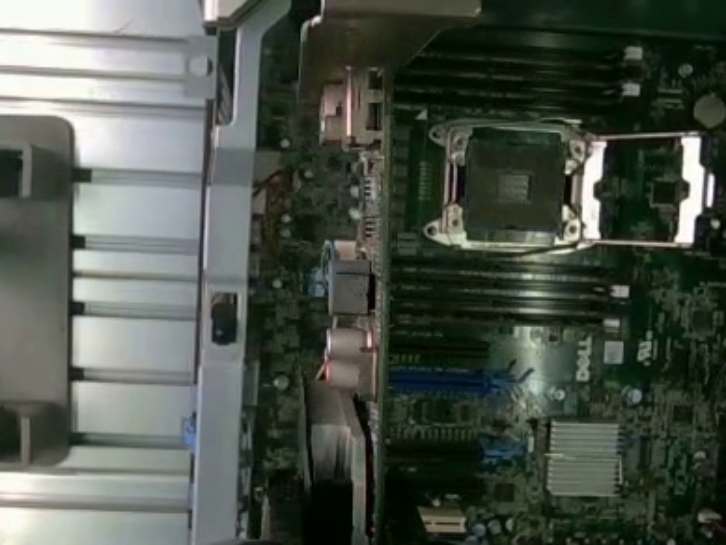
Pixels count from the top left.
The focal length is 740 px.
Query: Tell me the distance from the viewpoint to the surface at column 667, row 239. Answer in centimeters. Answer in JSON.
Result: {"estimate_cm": 44.6}
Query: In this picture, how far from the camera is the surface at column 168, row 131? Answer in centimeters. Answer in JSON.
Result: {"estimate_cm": 43.1}
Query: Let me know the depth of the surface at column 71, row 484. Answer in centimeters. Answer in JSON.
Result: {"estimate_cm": 43.4}
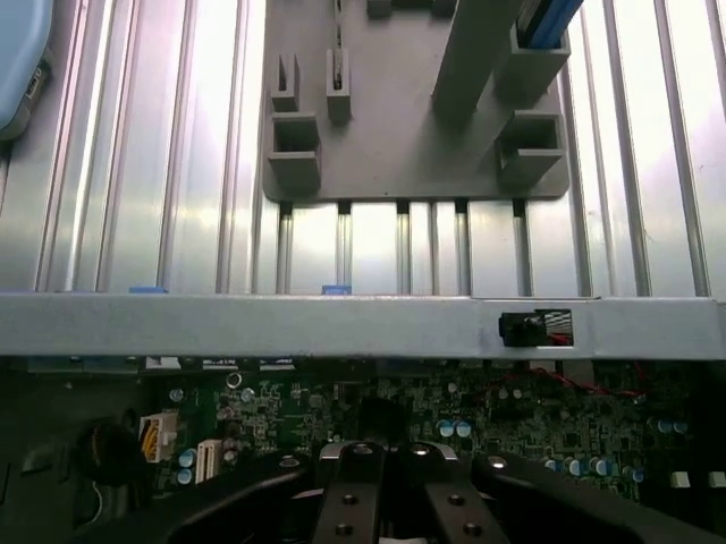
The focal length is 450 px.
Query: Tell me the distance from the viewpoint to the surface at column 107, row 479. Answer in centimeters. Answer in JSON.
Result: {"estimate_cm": 19.5}
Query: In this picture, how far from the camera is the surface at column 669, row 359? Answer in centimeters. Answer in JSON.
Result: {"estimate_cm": 11.7}
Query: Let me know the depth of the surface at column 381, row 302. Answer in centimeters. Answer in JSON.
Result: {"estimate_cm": 11.9}
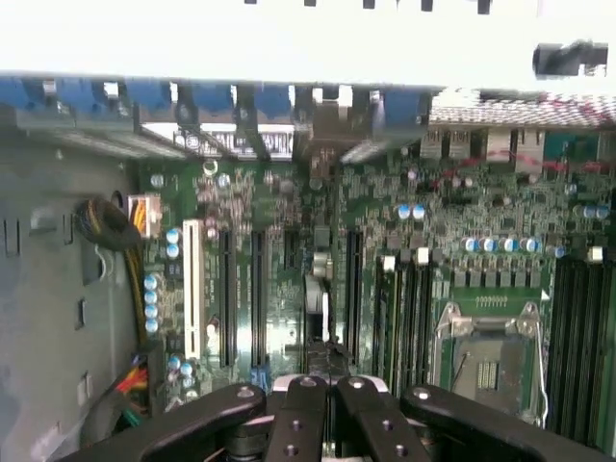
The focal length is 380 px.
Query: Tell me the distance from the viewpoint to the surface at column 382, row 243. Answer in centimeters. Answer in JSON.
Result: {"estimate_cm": 24.8}
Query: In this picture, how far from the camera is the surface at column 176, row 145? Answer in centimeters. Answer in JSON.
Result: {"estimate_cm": 18.0}
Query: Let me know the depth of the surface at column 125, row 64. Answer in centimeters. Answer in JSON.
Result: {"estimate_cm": 8.9}
